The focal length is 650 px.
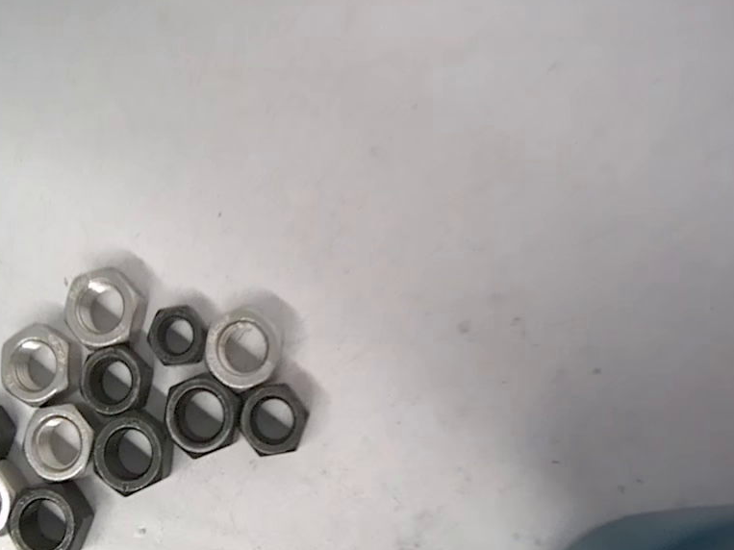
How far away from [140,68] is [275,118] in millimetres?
52

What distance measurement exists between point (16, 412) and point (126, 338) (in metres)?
0.049

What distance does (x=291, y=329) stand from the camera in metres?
0.216

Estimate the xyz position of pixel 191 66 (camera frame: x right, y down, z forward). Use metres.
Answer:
(-0.063, -0.067, 0.230)

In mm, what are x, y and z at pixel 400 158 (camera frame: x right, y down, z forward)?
(9, -35, 227)

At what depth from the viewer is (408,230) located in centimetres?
22.3

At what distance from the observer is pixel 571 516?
20.9 centimetres

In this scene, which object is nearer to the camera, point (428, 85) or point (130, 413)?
point (130, 413)

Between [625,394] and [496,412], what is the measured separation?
0.040m

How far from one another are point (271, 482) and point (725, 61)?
192mm

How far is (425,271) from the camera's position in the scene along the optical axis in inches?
8.68

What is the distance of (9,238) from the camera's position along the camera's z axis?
21.7cm

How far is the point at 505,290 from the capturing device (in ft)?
0.723

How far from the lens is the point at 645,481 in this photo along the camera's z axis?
0.212 m

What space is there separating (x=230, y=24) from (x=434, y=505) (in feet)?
0.550

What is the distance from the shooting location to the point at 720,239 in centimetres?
22.6

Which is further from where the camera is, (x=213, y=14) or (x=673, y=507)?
(x=213, y=14)

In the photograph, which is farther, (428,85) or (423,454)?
(428,85)

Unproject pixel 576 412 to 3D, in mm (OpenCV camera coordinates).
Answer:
(65, 42, 214)

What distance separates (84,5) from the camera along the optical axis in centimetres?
23.3

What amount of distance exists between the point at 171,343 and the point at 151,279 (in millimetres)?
22
